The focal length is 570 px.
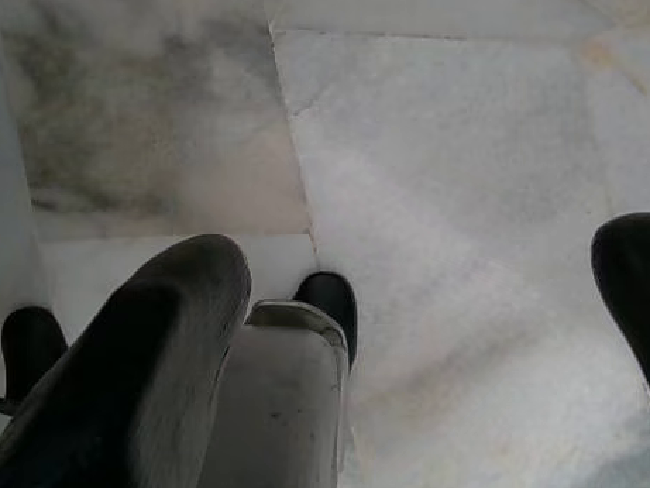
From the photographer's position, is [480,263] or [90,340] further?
[480,263]

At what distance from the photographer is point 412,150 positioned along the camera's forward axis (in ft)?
1.990

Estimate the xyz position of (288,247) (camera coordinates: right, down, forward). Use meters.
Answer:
(-0.040, 0.004, 0.616)

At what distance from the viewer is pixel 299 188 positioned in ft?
2.012

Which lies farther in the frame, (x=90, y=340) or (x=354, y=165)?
(x=354, y=165)

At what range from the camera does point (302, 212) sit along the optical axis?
614mm

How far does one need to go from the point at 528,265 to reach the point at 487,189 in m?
0.093

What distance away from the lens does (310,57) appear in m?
0.608

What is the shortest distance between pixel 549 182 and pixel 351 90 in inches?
9.18

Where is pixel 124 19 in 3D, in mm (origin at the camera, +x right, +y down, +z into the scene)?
(-221, -247, 618)

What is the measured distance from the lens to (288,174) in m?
0.613

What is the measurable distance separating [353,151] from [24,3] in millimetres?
401

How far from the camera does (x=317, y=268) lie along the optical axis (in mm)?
615

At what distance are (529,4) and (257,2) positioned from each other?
29.2 cm

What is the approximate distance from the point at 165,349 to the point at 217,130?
575mm

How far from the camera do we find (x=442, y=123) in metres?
0.604

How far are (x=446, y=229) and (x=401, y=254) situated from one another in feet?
0.182

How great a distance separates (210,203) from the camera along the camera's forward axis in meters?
0.619

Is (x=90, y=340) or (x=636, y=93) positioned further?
(x=636, y=93)

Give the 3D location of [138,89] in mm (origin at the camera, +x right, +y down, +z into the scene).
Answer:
(-205, -169, 619)

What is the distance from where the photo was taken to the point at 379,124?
60.7 cm
